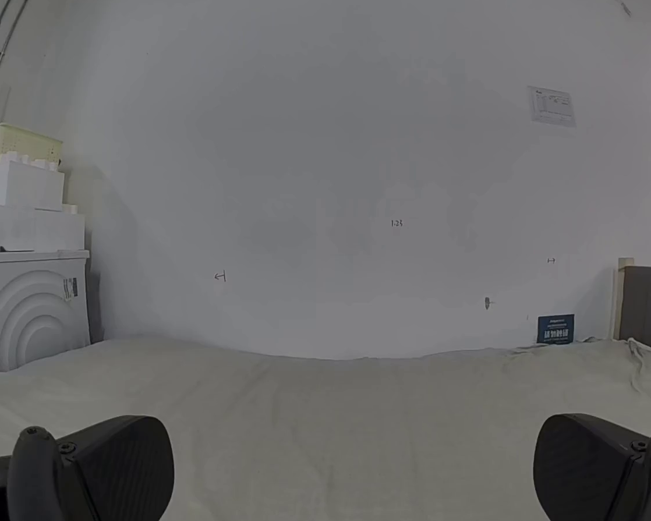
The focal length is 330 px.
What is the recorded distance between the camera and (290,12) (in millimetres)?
1150

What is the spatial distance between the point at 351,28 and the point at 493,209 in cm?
91.9

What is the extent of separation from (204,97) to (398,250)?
98.9 cm

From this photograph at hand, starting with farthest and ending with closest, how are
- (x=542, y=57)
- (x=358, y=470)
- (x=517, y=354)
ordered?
1. (x=542, y=57)
2. (x=517, y=354)
3. (x=358, y=470)

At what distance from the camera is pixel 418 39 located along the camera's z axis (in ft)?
3.591

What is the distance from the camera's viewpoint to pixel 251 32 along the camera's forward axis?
117.1 centimetres

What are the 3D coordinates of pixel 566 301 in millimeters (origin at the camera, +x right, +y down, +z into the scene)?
(935, 167, 1055)

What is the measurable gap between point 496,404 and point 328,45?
1344mm

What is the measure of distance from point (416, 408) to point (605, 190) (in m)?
1.199

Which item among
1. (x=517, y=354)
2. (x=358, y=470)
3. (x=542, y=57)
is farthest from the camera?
(x=542, y=57)

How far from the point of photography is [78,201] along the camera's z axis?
4.229 feet

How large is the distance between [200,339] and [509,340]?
118.7 cm

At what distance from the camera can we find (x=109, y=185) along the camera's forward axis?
126.4cm

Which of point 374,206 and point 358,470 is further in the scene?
point 374,206

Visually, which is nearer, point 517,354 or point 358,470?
point 358,470

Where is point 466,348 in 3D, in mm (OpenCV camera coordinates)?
(511, 325, 1104)

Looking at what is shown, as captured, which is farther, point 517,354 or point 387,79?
point 387,79

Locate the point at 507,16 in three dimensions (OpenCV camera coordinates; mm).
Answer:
(778, -1088, 1038)

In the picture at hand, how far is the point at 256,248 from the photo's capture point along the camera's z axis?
1186 mm

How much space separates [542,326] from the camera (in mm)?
1065

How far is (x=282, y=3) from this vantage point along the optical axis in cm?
115.3

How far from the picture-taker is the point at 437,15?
1.078 metres

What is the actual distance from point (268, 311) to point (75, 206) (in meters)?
0.969
